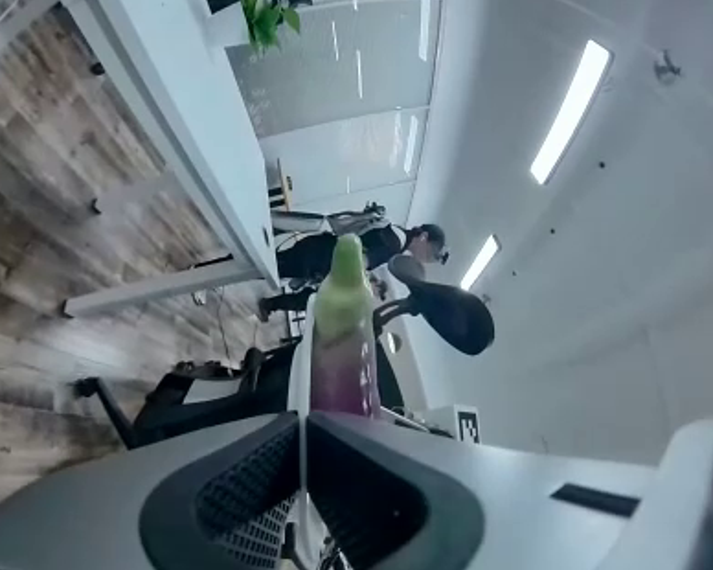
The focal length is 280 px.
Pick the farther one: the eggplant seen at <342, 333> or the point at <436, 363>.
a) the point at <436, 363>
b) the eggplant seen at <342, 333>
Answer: a
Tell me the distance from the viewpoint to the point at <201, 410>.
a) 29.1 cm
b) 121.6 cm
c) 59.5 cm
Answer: c
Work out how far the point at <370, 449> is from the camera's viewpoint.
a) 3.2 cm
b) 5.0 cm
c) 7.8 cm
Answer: c
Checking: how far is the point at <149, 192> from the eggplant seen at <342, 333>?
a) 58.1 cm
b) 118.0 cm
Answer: b
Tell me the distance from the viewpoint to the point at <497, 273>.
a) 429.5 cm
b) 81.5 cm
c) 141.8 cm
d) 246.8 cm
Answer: a
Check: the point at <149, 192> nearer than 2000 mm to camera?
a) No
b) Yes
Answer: b
